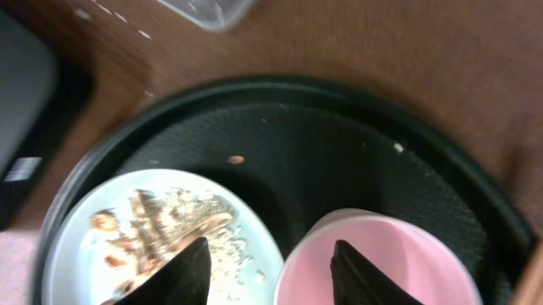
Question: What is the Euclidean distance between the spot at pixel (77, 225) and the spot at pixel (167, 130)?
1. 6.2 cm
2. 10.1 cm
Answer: 2

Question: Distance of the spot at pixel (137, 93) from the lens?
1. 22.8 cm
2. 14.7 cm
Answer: 1

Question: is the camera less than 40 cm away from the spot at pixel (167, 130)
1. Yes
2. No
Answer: 1

